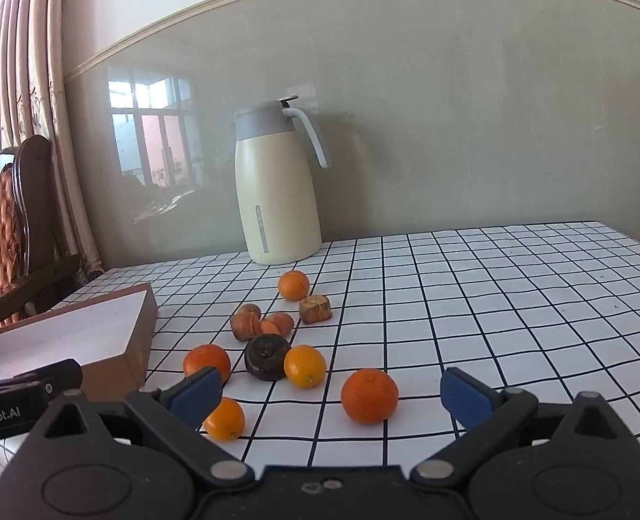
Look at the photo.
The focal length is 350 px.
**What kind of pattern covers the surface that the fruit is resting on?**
A white grid with black lines

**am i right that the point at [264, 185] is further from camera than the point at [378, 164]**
Nope

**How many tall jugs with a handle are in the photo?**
One

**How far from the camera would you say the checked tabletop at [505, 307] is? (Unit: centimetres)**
33.1 centimeters

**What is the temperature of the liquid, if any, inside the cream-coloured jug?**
Can't tell from the photo

